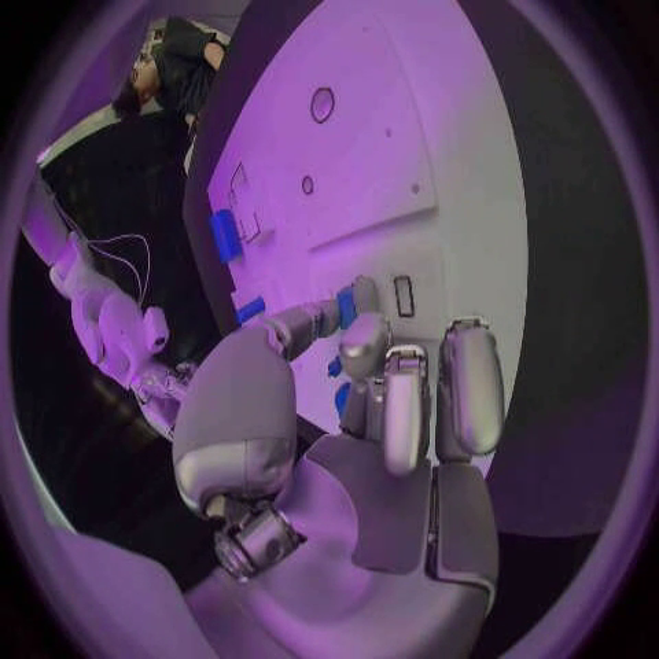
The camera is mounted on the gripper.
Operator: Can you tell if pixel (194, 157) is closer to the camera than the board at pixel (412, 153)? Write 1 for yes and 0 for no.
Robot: 0
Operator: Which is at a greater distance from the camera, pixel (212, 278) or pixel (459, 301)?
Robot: pixel (212, 278)
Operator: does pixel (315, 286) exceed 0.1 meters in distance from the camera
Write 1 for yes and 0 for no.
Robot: 1
